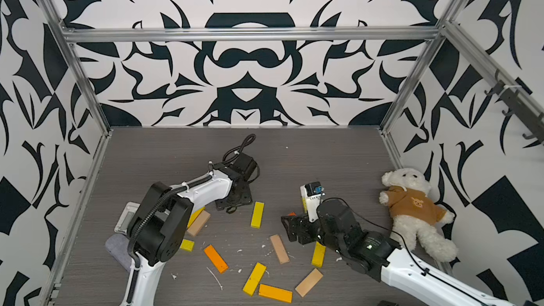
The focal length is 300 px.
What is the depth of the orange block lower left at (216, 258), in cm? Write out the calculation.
Physical size: about 9.5 cm
Opposite edges: (206, 245), (226, 271)
Apparent size = sqrt((226 - 206)^2 + (271 - 245)^2) = 33 px
Depth = focal length * physical size / apparent size = 300 * 9.5 / 33 = 86.4 cm
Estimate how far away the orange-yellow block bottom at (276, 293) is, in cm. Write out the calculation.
Physical size: about 9.3 cm
Opposite edges: (259, 289), (292, 297)
Apparent size = sqrt((292 - 259)^2 + (297 - 289)^2) = 34 px
Depth = focal length * physical size / apparent size = 300 * 9.3 / 34 = 82.1 cm
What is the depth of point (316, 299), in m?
0.820
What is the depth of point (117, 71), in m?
1.066
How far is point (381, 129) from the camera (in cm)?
127.3
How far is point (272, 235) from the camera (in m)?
0.925
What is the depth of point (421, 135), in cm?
106.5
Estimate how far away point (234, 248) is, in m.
0.915
